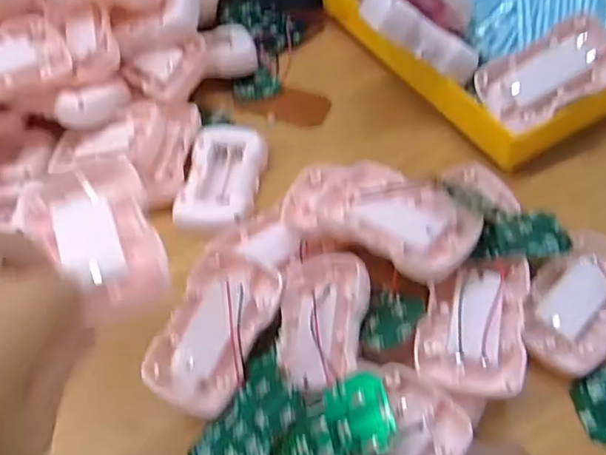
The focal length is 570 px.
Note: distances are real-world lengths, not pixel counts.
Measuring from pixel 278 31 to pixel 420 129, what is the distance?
0.165m

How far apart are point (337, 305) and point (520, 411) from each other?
0.114 m

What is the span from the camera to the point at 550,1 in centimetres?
40.7

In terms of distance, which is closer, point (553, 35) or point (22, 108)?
point (553, 35)

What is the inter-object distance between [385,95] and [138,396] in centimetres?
28.5

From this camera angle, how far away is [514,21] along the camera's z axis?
1.350 feet

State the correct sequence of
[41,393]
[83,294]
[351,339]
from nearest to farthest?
[41,393], [83,294], [351,339]

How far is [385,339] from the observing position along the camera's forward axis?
29.1 centimetres

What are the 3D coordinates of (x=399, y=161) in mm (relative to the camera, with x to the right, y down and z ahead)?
(71, -48, 419)

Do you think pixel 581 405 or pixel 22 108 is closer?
pixel 581 405

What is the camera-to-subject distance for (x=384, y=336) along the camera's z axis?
29.3 centimetres

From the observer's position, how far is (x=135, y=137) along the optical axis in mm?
403

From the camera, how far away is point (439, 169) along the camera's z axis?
0.405m

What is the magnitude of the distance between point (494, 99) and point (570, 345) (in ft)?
0.579

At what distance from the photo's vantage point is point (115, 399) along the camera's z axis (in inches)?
12.74

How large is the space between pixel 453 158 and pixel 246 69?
0.183 metres

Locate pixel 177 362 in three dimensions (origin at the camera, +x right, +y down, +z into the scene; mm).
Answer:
(-70, 75, 319)

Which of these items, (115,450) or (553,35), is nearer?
(115,450)

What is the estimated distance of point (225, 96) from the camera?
46.4 cm

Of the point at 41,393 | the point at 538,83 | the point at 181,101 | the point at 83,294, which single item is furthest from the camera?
the point at 181,101

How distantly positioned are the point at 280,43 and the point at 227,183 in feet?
0.528

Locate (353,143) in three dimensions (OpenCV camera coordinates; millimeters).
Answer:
(38, -63, 434)

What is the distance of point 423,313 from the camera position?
0.296 meters
